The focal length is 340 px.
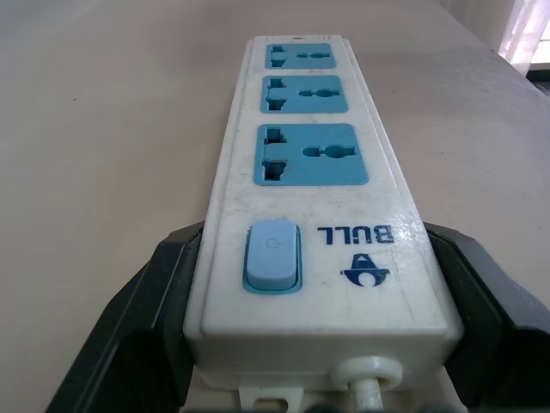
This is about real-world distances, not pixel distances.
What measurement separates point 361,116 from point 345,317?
8.0 centimetres

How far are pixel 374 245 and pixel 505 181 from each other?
0.343 ft

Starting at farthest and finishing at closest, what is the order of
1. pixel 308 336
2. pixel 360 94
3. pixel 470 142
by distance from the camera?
pixel 470 142
pixel 360 94
pixel 308 336

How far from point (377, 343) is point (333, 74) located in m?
0.12

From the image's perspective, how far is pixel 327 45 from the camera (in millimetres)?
179

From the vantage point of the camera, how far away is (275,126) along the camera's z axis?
4.69 inches

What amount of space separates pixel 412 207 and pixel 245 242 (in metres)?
0.04

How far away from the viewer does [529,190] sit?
14.0 centimetres

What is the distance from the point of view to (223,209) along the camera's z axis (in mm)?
90

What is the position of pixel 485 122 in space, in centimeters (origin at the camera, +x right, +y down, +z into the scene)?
(11.2, -4.5, 17.8)

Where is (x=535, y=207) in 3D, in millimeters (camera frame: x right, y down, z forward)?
(104, 0, 133)

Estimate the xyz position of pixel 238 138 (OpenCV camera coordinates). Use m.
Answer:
(-0.012, -0.023, 0.115)

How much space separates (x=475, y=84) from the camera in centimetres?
20.7

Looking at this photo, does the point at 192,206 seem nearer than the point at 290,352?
No

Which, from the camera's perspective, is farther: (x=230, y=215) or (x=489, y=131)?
(x=489, y=131)

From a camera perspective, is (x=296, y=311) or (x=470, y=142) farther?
(x=470, y=142)

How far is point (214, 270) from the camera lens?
73mm

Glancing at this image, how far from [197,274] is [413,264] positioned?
0.05 metres

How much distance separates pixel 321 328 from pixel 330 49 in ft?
0.50

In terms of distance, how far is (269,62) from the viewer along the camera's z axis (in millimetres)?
165

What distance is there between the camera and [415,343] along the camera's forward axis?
6.5cm

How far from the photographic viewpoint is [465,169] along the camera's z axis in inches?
6.01

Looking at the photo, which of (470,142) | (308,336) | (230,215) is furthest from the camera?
(470,142)
